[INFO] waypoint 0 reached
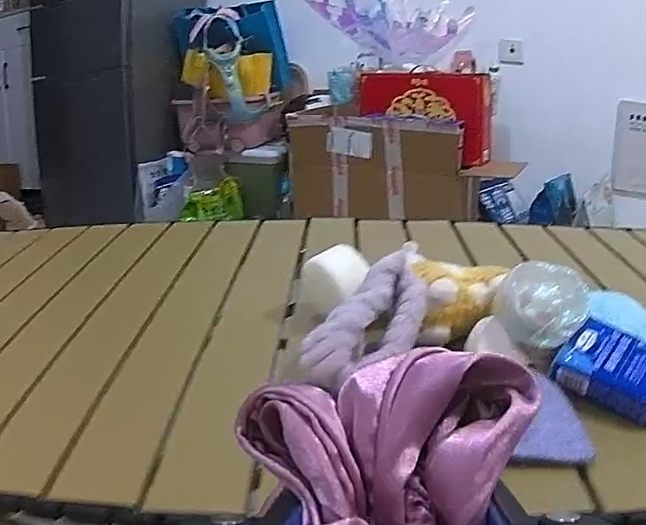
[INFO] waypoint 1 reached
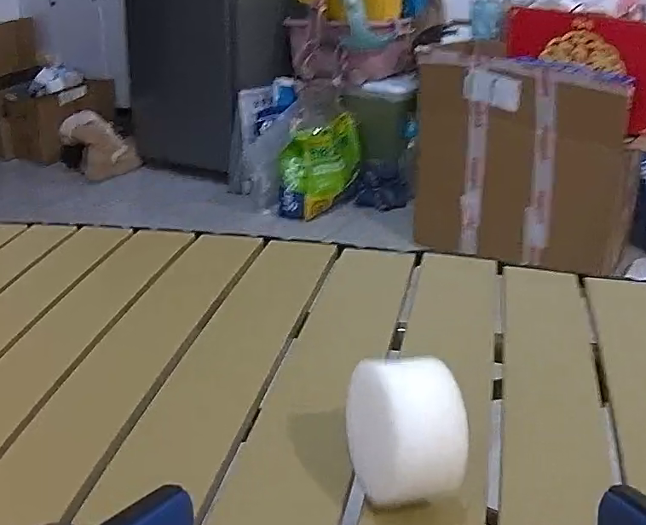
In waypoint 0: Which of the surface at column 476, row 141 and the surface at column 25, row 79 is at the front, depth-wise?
surface at column 476, row 141
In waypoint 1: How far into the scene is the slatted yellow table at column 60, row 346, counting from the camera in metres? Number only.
0.38
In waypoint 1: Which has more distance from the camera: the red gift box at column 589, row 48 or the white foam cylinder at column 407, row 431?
red gift box
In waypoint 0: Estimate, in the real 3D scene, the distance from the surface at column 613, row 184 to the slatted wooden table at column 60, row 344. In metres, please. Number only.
2.07
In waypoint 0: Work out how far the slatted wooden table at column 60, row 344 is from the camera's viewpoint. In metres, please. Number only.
0.50
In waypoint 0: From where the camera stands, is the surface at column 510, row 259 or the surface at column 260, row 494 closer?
surface at column 260, row 494
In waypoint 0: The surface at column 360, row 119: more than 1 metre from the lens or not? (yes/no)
Yes
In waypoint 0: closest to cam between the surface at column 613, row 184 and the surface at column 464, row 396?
surface at column 464, row 396
